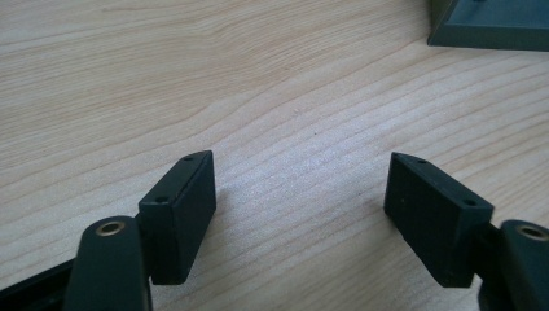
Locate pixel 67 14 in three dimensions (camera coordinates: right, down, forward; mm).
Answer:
(-124, -85, 168)

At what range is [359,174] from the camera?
0.120 meters

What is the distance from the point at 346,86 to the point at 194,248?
10.6 cm

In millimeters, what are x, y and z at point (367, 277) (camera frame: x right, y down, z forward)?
(33, 44, 101)

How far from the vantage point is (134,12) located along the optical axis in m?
0.169

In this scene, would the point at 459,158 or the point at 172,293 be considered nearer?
the point at 172,293

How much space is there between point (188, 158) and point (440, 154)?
10.6cm

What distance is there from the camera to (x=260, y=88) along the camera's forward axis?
0.465 ft

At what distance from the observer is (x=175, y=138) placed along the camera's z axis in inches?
5.04

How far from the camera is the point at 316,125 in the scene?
0.432ft

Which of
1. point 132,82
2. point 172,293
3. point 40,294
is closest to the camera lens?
point 40,294

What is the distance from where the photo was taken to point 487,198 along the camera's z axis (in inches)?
4.47

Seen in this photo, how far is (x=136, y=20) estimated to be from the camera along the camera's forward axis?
16.6 cm

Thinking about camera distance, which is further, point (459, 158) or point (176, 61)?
point (176, 61)

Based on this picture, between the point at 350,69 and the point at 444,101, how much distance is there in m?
0.049

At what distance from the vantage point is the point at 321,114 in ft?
0.441

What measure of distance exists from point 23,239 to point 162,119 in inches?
2.74

